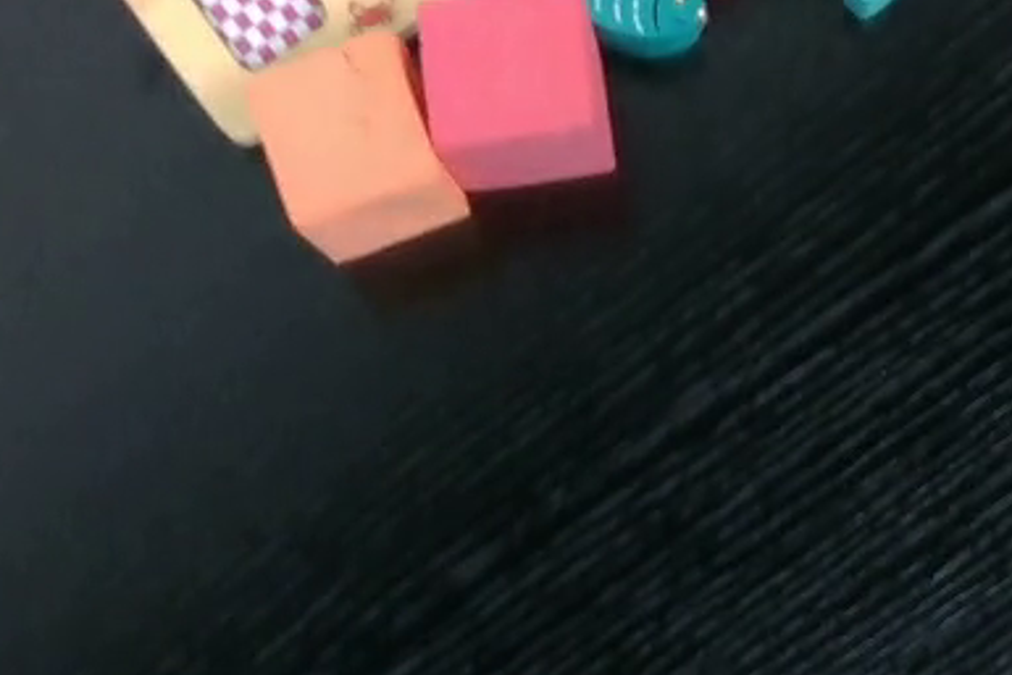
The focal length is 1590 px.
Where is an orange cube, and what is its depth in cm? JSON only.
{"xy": [356, 148], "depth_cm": 35.5}
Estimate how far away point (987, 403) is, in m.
0.365
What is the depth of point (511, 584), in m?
0.361
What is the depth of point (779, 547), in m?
0.360
